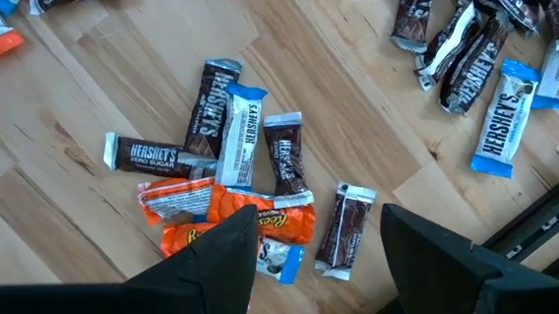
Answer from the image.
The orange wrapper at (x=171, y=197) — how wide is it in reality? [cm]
2.8
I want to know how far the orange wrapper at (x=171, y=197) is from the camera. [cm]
24.8
